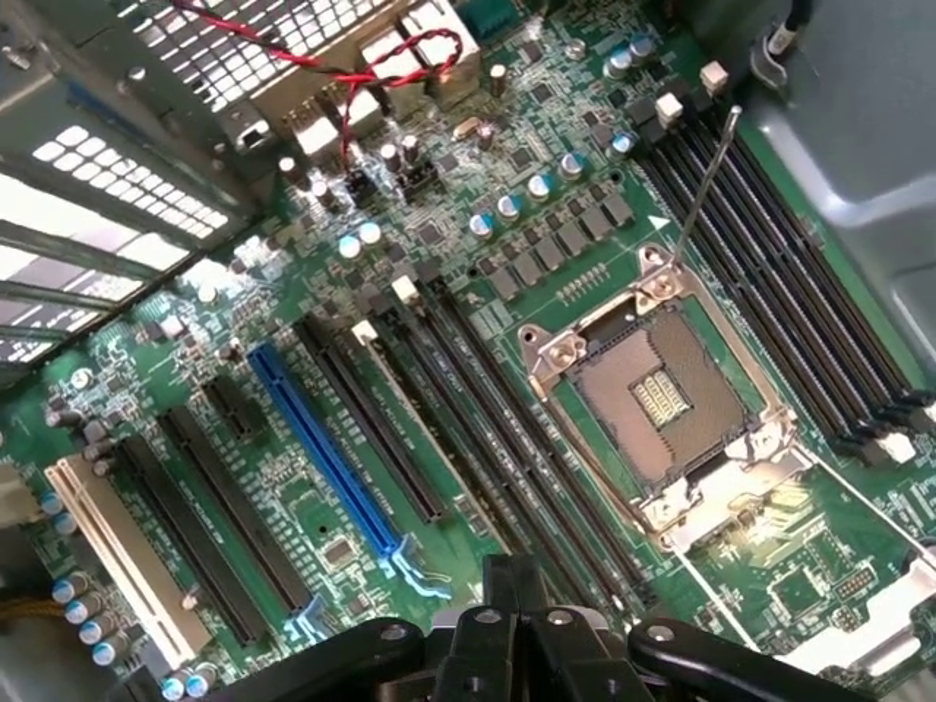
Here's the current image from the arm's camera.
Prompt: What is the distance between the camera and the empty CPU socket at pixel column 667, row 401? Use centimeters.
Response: 22.1 cm

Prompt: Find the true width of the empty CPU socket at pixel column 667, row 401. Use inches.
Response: 1.9 in

